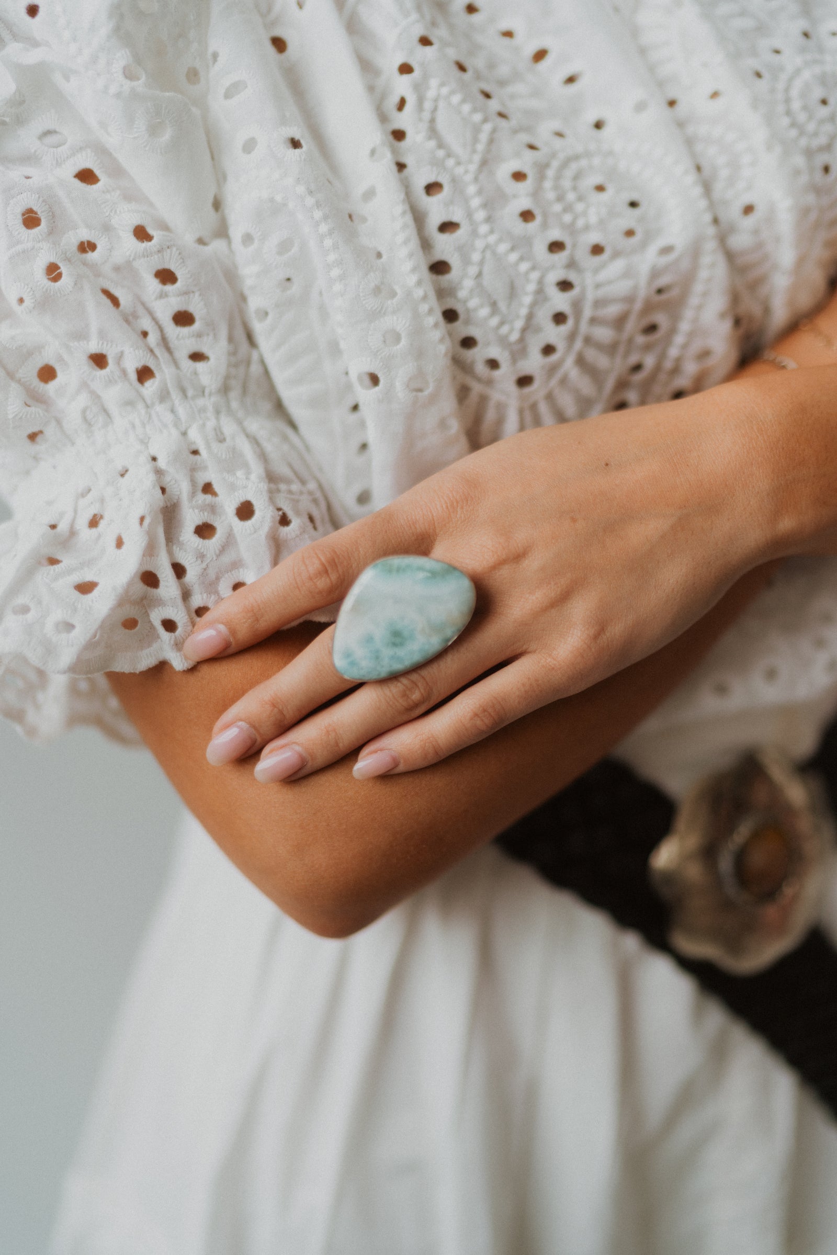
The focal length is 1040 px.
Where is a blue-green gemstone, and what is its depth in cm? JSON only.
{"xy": [399, 617], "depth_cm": 26.6}
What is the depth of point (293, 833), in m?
0.290
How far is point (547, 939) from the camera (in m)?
0.386
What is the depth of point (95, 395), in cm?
27.7
